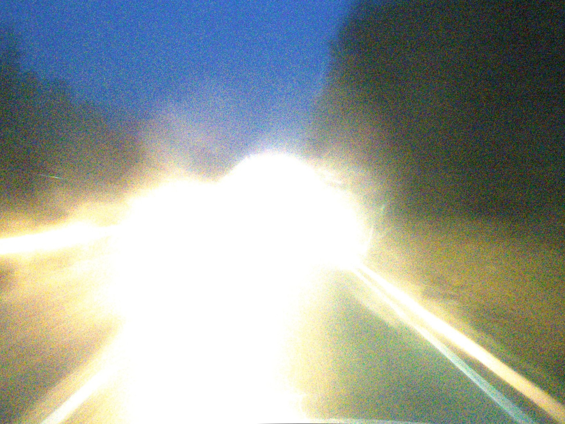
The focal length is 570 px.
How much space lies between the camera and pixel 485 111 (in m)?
17.9

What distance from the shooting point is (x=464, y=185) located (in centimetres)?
1925

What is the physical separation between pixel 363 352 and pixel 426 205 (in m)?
18.3

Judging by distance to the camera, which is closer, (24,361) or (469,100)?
(24,361)

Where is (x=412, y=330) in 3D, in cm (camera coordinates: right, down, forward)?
(166, 145, 723)

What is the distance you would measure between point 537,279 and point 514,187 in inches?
240

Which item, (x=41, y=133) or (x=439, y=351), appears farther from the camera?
(x=41, y=133)

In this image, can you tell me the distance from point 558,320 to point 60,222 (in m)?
39.3

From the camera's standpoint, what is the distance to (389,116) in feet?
107

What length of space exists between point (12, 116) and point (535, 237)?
47756mm

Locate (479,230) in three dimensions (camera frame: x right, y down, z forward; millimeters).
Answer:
(5529, 497, 15799)

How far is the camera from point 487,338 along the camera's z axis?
21.4 ft

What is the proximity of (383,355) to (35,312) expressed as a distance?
4812 mm

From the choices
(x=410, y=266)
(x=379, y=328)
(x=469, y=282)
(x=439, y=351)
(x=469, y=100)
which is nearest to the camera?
(x=439, y=351)

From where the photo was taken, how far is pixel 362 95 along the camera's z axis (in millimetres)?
31416

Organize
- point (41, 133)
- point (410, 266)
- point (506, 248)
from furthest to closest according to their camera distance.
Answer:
point (41, 133), point (410, 266), point (506, 248)

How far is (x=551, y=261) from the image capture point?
9.84 metres

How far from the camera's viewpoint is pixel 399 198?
100 ft

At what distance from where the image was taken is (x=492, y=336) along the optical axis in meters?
6.50

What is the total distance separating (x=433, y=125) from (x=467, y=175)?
680cm

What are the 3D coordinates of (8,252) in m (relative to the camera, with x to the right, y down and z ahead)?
(-5.82, 0.83, 12.36)

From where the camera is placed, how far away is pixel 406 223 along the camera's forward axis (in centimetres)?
2685

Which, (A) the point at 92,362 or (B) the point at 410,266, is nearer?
(A) the point at 92,362
